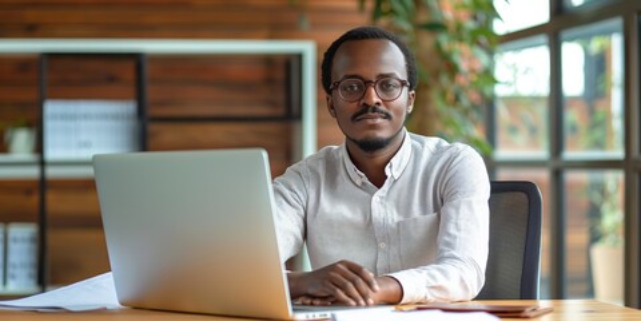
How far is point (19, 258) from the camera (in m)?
5.086
